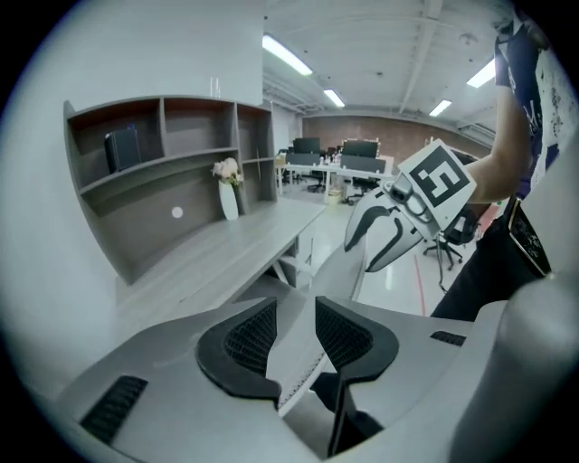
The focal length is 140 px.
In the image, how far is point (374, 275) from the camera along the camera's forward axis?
1.195 metres

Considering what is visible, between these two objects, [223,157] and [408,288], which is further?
[408,288]

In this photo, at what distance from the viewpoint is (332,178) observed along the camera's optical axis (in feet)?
9.049

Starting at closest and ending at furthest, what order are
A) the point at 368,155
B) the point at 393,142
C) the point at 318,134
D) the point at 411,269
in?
the point at 411,269, the point at 368,155, the point at 393,142, the point at 318,134

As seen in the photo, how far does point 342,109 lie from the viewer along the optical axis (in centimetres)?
385.0

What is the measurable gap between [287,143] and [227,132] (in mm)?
5025

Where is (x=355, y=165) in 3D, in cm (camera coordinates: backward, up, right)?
(-220.7, 117.5, 114.4)

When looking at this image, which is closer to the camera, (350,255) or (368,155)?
(350,255)

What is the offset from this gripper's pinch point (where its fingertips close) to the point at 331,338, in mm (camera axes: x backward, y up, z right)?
(24, -29, 22)

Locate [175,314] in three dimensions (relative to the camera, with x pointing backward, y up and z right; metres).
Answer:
(-0.241, -0.204, -0.286)

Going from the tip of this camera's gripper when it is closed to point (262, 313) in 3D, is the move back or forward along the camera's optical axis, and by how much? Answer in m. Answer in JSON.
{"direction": "back", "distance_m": 0.025}

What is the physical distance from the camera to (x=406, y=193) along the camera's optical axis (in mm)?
134

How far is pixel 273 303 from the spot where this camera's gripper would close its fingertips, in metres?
0.025

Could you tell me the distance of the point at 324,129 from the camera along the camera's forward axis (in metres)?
4.555

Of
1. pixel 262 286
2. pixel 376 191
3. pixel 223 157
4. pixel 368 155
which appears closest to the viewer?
pixel 376 191

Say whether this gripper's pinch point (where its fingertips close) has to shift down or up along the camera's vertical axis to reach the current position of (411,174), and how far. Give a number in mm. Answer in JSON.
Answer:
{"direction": "up", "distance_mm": 120}

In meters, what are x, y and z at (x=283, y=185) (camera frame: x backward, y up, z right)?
(-4.215, 1.434, -0.283)

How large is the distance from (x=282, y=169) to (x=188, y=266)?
10.599 feet

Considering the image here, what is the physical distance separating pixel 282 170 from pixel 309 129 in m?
3.207

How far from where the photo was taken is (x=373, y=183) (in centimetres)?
276.9

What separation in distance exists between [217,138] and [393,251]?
79.3 cm

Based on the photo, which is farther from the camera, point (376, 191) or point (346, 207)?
point (346, 207)

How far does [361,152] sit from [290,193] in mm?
1935

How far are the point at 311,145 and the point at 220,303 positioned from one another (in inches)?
118.33

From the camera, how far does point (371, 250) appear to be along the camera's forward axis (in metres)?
1.572

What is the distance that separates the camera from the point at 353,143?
2.102 meters

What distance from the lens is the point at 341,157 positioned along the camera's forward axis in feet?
7.465
